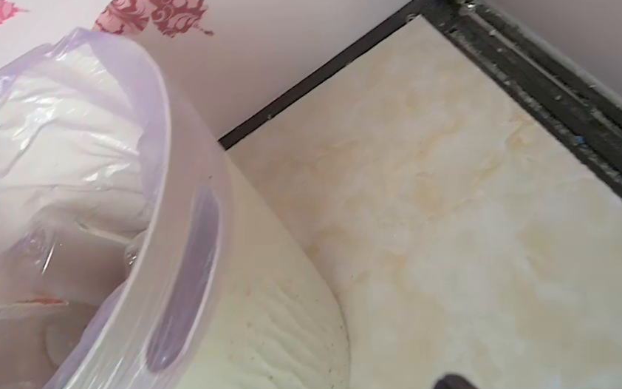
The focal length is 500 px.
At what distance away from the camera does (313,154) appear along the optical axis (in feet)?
1.874

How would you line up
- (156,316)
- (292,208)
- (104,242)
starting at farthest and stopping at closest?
(292,208) > (104,242) > (156,316)

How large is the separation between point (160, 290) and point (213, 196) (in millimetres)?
59

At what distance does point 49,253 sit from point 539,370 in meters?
0.370

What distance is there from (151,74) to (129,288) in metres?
0.114

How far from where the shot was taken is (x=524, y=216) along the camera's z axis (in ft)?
1.532

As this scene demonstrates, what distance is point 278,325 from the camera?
324 mm

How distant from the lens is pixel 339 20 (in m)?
0.630

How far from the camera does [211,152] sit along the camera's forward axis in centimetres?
26.3

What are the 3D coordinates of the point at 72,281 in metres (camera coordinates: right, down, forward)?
(-0.223, 0.077, 0.437)

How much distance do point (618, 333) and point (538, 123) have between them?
169mm

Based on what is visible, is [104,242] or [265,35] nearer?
[104,242]

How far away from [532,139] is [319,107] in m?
0.213

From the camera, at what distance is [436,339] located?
45.0 cm

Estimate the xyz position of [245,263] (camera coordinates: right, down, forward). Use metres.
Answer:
(-0.039, 0.035, 0.286)

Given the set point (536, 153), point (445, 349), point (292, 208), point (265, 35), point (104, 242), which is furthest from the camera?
point (265, 35)

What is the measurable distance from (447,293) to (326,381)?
124 mm

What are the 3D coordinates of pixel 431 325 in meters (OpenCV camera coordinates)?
(0.089, 0.095, 0.457)

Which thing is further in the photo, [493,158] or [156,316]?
[493,158]

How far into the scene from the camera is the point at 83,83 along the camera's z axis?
0.339 metres

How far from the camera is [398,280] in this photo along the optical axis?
0.480m

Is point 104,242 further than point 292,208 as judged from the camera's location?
No

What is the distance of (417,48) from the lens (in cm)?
57.8
